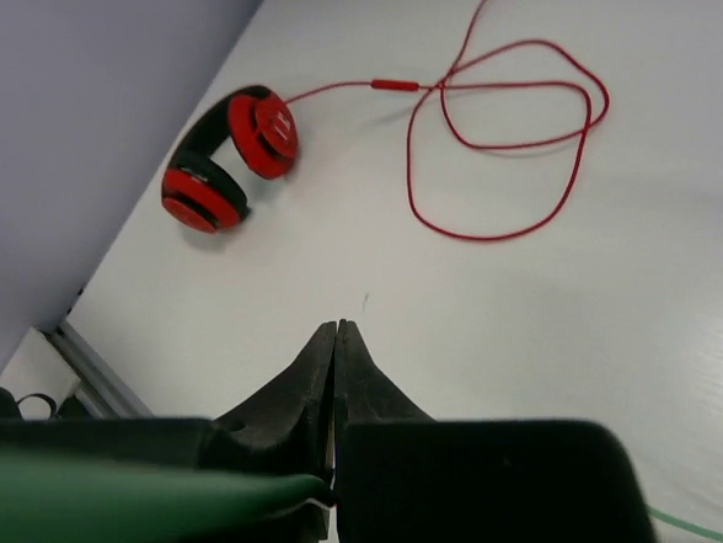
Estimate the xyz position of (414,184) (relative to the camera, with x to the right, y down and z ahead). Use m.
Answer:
(0.045, -0.074, 0.413)

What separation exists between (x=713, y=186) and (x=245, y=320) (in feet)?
1.22

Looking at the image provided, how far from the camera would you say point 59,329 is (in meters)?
0.66

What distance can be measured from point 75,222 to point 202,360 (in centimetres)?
36.0

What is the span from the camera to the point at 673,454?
246mm

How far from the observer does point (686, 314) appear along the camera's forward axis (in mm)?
269

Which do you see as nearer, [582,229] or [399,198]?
[582,229]

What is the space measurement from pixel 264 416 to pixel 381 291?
1.016 ft

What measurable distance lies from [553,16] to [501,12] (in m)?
0.05

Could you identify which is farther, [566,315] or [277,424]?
[566,315]

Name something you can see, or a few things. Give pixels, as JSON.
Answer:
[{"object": "green cable", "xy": [108, 501]}]

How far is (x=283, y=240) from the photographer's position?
47.1cm

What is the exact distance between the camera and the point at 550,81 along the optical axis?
15.03 inches

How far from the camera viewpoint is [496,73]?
1.365ft

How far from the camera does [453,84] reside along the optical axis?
0.44 meters

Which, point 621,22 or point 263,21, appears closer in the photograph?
point 621,22

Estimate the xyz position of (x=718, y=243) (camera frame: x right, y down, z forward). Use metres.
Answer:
(0.203, -0.016, 0.275)

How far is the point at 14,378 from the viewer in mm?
638
